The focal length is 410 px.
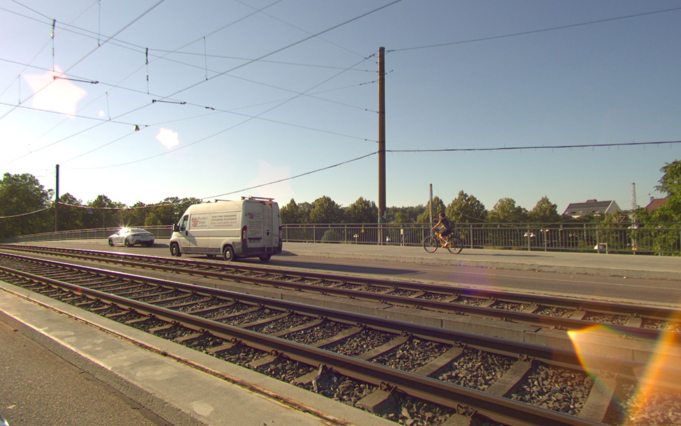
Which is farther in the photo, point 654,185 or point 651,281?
point 654,185

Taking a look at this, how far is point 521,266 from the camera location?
581 inches

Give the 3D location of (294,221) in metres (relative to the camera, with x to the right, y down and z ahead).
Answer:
(-1.81, 0.29, 15.90)

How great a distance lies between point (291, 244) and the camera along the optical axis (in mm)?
15718

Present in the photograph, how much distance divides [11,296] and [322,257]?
13.8 metres

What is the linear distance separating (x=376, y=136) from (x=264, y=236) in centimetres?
1197

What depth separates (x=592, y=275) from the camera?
42.2 feet

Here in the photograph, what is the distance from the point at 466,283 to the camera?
10.6m

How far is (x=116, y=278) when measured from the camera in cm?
989

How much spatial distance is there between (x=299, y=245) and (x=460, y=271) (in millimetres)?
6020

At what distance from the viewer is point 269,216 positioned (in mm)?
14962

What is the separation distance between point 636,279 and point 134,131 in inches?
1042

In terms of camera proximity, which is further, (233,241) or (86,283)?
(233,241)

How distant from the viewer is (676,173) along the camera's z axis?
1982 cm

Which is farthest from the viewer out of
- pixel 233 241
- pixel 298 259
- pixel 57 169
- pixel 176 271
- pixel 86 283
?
pixel 57 169

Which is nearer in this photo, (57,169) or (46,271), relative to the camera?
(46,271)

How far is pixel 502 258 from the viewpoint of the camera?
15.7 m

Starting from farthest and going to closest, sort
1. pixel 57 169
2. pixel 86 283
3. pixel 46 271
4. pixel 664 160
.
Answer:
1. pixel 57 169
2. pixel 664 160
3. pixel 46 271
4. pixel 86 283

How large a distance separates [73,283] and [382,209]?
17150 millimetres

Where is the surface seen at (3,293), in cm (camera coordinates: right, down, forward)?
(-631, 147, 740)

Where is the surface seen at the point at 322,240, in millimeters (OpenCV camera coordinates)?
(-1159, 1684, 26307)

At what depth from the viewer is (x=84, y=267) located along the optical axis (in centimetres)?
1282

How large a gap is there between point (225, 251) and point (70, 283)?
675 centimetres
